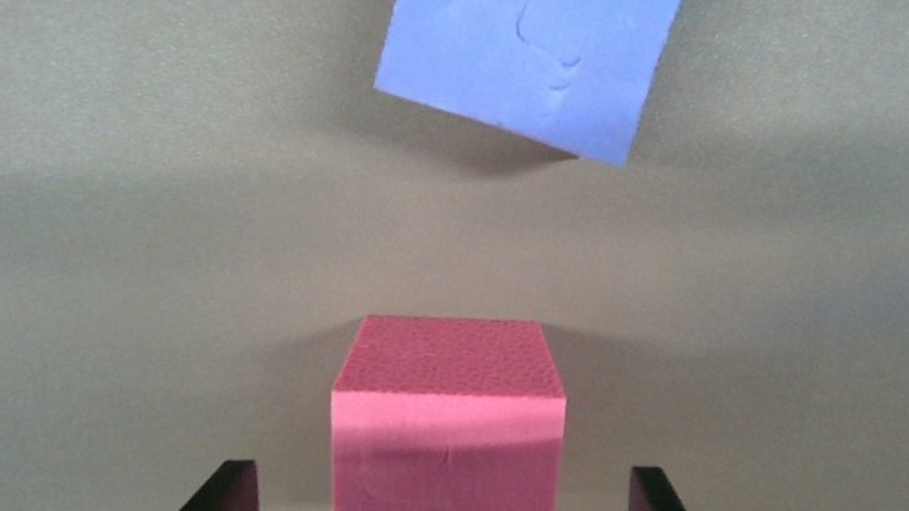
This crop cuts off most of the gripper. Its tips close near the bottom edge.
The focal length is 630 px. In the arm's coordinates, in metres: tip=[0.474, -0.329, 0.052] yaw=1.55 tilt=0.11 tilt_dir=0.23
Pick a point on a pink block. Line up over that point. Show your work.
Pink block: pixel (448, 407)
Spot straight below the gripper: (444, 497)
Offset right in the image ≈ 0.001 m
Offset up in the image ≈ 0.026 m
Image right, in the arm's axes = (cos(yaw), sin(yaw)) = (cos(1.55), sin(1.55)) = (0.021, 1.000)
Image up, in the arm's axes = (-sin(yaw), cos(yaw)) = (-1.000, 0.021)
Move = offset right · image right + offset up · image up = 0.001 · (0.021, 1.000) + 0.026 · (-1.000, 0.021) = (-0.026, 0.002) m
Goal = tip + move = (0.474, -0.329) + (-0.026, 0.002) = (0.448, -0.327) m
Distance to move = √((-0.026)² + 0.002²) = 0.026 m
Already lined up (within 0.02 m)? 0.026 ≥ 0.02, so no
